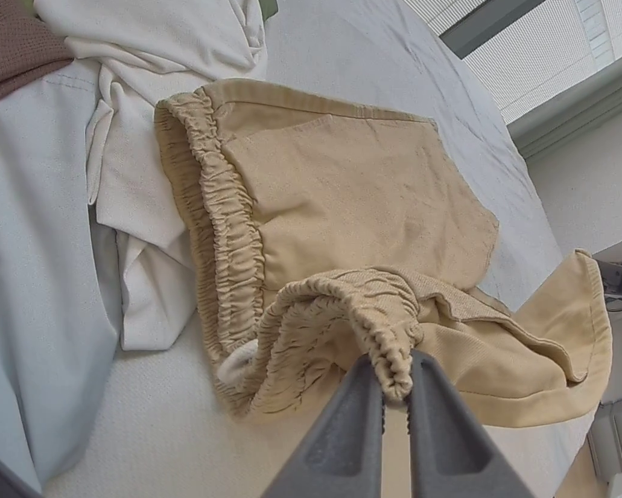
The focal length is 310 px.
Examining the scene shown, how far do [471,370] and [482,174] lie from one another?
63.6cm

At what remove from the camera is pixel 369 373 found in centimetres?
7.7

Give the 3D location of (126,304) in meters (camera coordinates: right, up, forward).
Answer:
(-0.088, -0.028, 0.144)

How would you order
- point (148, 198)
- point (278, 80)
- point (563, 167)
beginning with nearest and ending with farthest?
point (148, 198), point (278, 80), point (563, 167)

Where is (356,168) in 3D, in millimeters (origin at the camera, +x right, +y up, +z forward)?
(43, 79, 296)

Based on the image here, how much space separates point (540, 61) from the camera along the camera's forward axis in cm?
113.8

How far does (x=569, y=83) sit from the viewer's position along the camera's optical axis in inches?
48.56

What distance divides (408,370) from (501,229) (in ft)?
1.876

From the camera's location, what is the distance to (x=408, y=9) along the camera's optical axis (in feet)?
2.849

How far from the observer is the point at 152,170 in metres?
0.151

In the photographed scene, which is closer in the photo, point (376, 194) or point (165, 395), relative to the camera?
point (165, 395)

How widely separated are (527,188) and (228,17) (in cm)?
113.3

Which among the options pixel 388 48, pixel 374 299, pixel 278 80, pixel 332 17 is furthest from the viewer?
pixel 388 48

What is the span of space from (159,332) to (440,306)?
13.4cm

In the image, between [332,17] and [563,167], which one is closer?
[332,17]

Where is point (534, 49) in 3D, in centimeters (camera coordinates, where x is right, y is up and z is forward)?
(108.5, 98.4, 108.6)

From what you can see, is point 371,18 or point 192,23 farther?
point 371,18

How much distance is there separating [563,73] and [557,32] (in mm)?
318

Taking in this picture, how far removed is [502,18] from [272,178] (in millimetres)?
1476

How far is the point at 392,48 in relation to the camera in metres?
0.538

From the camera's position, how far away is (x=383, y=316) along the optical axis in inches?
3.25

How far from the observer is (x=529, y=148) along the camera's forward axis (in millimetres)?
1600

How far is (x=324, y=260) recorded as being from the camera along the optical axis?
0.201 meters
